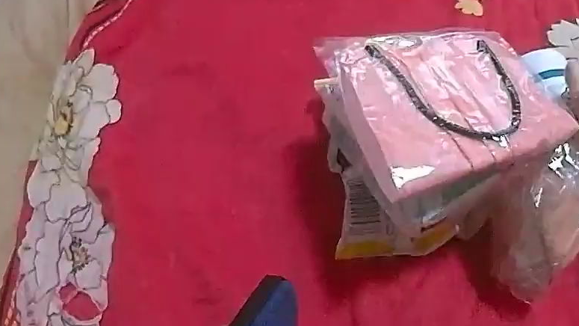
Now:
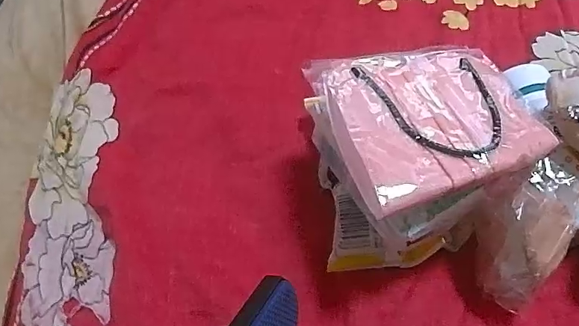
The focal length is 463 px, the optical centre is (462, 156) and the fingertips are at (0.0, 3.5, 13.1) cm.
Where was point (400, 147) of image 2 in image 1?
[416, 127]
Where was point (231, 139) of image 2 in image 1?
[236, 121]
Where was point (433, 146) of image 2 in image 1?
[451, 127]
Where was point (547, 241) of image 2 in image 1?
[565, 230]
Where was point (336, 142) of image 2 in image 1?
[349, 121]
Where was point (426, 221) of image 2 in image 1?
[441, 206]
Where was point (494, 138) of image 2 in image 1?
[514, 121]
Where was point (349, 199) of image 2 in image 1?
[360, 182]
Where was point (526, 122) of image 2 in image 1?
[545, 106]
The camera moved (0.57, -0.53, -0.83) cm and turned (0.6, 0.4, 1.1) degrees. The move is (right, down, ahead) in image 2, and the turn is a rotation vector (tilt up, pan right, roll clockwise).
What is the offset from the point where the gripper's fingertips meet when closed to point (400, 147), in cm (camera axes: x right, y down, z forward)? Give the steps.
Match in image 1: (416, 127)
Lens distortion: small
Corrected for the turn = (416, 127) rotated by (-0.6, -0.4, -1.1) degrees = (412, 133)
Shift in y = 133 - 147 = -14 px
Pixels from centre = 133 - 156 = -23 px
Depth = (focal length * move down - pixels from centre * move ahead) / shift = (463 * (-0.53) - (-23) * (-0.83)) / (-14) = (-245.39 - 19.09) / (-14) = -264.48 / (-14) = 18.9 cm
Right of the camera = (x - centre x) * depth / focal length = (400 - 462) * 18.9 / 463 = -2.5 cm
Down from the camera = (y - centre y) * depth / focal length = (147 - 156) * 18.9 / 463 = -0.4 cm
Offset = (right, down, depth) - fingertips = (-2.5, -0.4, 18.9) - (0.0, 3.5, 13.1) = (-2.5, -3.9, 5.8) cm
Is that point where the fingertips would close? no
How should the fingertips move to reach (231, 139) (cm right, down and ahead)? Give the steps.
Match in image 1: (236, 121)
Lens distortion: too large to triangulate
Depth by eye ~ 26.6 cm
Right of the camera ~ -14.6 cm
Down from the camera ~ -1.1 cm
Offset = (right, down, depth) - fingertips = (-14.6, -1.1, 26.6) - (0.0, 3.5, 13.1) = (-14.6, -4.6, 13.5) cm
Is that point where the fingertips would close? no
